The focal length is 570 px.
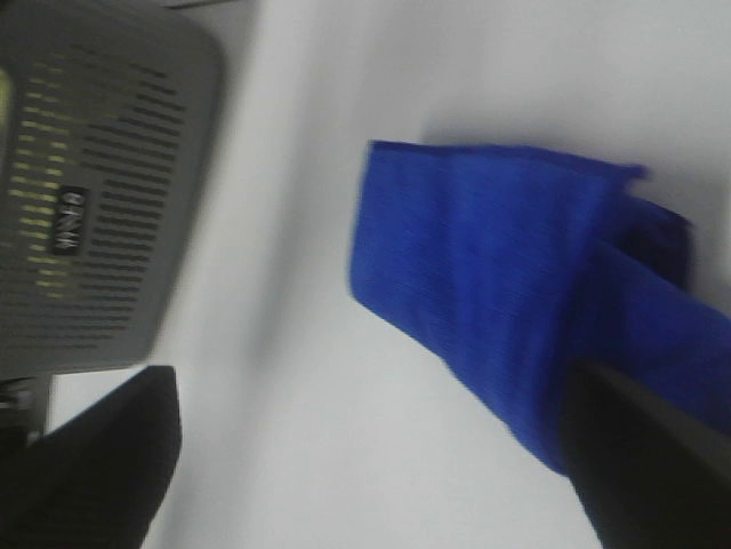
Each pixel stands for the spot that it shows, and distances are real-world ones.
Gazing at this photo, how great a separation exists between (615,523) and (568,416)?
0.022m

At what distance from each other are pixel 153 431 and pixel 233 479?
0.326 m

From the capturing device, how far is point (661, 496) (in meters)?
0.085

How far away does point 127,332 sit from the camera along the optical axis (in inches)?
18.08

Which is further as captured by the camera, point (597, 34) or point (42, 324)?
point (42, 324)

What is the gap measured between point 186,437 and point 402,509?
21.1cm

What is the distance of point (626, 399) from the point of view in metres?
0.097

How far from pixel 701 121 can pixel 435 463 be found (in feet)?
0.645

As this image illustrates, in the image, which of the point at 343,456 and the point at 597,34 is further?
the point at 343,456

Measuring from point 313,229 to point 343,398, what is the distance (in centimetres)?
10.5

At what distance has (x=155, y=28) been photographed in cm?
38.9

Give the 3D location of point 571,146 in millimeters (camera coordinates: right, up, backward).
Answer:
(91, 48, -254)

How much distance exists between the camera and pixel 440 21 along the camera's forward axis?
30.4 cm

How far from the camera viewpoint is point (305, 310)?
362 mm

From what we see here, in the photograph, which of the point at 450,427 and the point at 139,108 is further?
the point at 139,108

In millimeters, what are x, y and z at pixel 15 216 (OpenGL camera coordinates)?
(-223, 24, -368)

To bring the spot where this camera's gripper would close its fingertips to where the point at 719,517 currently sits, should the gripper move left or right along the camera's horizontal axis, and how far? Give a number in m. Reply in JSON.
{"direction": "right", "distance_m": 0.044}

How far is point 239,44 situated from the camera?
1.411ft

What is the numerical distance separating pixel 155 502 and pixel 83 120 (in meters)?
0.332

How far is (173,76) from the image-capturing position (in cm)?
40.5

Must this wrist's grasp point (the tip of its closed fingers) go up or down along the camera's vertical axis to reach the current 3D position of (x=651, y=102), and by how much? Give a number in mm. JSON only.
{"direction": "up", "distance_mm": 93}

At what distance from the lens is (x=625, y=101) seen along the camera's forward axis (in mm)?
240

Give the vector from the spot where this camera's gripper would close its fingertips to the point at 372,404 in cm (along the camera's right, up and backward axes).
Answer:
(0.4, -5.3, -20.2)

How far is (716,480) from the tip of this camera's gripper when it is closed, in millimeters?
65

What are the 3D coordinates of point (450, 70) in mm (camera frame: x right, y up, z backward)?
(44, 96, -298)
